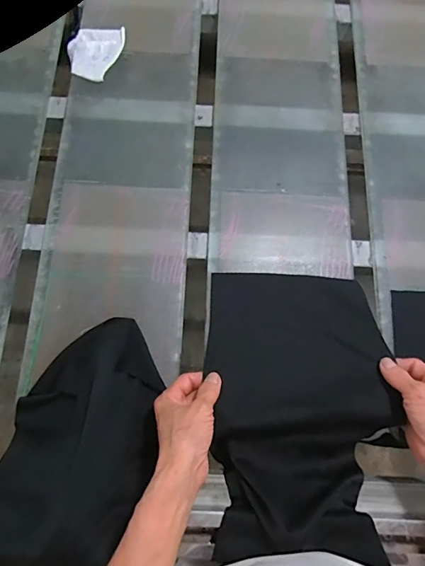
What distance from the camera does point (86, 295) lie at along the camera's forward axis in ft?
1.66

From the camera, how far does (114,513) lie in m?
0.40

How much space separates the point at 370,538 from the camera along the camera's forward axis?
1.374 ft

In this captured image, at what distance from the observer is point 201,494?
446 mm

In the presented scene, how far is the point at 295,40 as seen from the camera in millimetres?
636

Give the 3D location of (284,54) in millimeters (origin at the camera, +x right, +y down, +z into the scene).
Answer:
(113, -360, 629)

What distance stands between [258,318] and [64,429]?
257 millimetres

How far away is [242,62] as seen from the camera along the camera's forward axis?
2.028 ft

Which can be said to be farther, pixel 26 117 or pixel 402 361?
pixel 26 117

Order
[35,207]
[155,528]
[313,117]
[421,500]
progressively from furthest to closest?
[313,117] → [35,207] → [421,500] → [155,528]

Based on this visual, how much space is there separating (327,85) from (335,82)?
0.01 metres

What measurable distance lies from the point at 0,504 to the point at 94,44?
2.057ft

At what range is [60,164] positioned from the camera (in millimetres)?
558

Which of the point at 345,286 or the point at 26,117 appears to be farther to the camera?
the point at 26,117

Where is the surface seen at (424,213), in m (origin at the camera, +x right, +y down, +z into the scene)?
(0.294, -0.097, 0.554)

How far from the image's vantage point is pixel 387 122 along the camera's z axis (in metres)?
0.59

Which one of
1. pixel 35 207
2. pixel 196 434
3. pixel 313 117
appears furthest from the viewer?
pixel 313 117

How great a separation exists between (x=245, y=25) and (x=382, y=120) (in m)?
0.26

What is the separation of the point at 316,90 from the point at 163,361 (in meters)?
0.47

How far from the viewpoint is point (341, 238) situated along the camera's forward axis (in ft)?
1.79

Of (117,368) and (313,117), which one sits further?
(313,117)

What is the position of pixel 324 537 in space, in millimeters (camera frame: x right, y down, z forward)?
(114, 259, 407)

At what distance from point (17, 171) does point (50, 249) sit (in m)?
0.12
